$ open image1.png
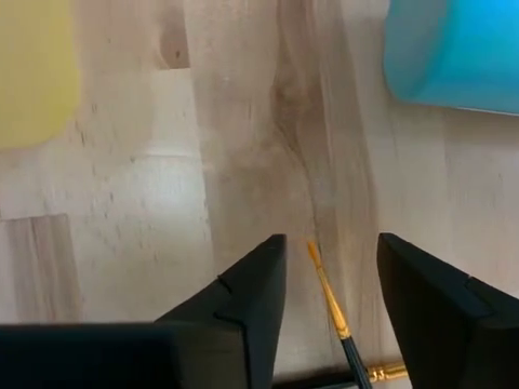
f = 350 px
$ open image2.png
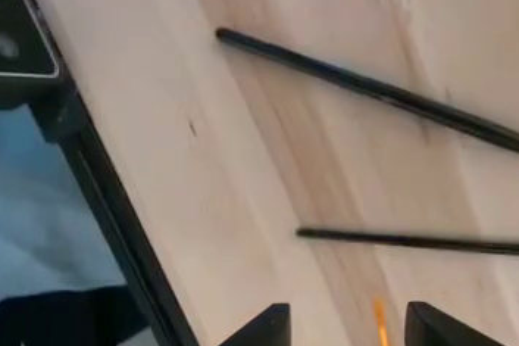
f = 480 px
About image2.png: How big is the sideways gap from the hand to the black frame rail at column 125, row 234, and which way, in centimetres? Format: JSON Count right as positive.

{"right_cm": -9.9}

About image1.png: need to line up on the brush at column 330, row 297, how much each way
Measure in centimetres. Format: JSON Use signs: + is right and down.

{"right_cm": -0.2, "down_cm": 2.3}

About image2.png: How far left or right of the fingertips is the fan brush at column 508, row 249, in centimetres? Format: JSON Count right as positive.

{"right_cm": 6.8}

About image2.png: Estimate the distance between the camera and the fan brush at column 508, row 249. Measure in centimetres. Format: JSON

{"value_cm": 19.3}

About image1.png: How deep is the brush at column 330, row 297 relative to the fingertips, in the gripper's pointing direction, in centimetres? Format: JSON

{"value_cm": 0.8}

